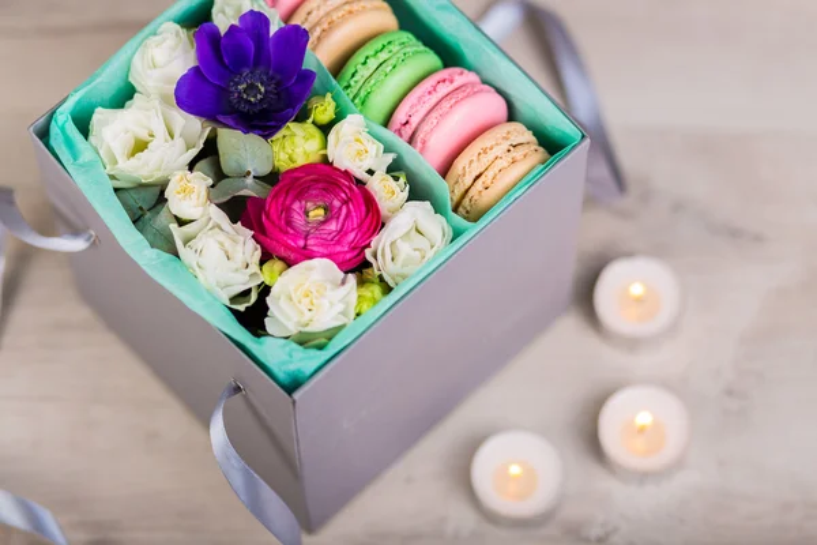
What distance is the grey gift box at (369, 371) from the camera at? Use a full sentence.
The photo places the grey gift box at (369, 371) at a depth of 752 mm.
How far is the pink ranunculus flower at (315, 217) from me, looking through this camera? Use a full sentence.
Along the camera's viewing axis, the pink ranunculus flower at (315, 217) is 739 mm out.
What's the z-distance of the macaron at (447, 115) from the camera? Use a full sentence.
The depth of the macaron at (447, 115) is 779 mm.
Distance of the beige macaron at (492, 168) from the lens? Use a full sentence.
The estimated depth of the beige macaron at (492, 168) from the camera is 773 mm.
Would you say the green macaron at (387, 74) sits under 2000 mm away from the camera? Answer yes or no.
Yes
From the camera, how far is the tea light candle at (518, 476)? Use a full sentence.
Along the camera's viewing axis, the tea light candle at (518, 476) is 817 mm out.
